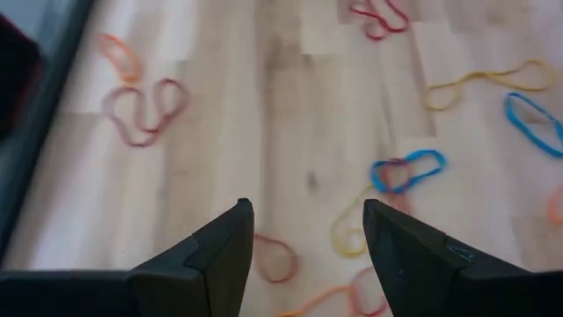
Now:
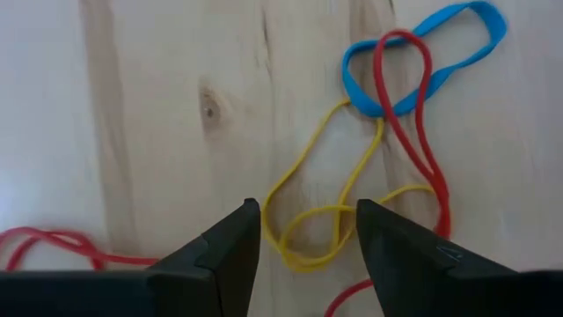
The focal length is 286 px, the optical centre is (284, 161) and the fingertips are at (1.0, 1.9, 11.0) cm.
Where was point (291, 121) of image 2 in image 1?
[346, 191]
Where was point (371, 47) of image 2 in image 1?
[383, 163]
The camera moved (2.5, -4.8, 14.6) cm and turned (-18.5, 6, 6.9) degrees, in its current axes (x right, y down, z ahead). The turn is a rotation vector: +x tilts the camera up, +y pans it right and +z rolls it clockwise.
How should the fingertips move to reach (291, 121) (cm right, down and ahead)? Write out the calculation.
Same point in image 1: (346, 191)
Lens distortion: small
Corrected for the turn = (346, 191) rotated by (18.5, -6, -6.9) degrees = (314, 92)
Disparity in y = 92 - 121 = -29 px
Pixels from centre = 92 - 161 = -69 px
Depth = (focal length * move down - pixels from centre * move ahead) / disparity = (286 * (-4.8) - (-69) * 14.6) / (-29) = (-1372.8 - (-1007.4)) / (-29) = -365.4 / (-29) = 12.6 cm
Right of the camera = (x - centre x) * depth / focal length = (291 - 284) * 12.6 / 286 = 0.3 cm
Down from the camera = (y - centre y) * depth / focal length = (121 - 161) * 12.6 / 286 = -1.8 cm
From the fingertips = (right, down, depth) - fingertips = (0.3, -1.8, 12.6) - (1.0, 1.9, 11.0) = (-0.7, -3.7, 1.6) cm
Between the fingers? no
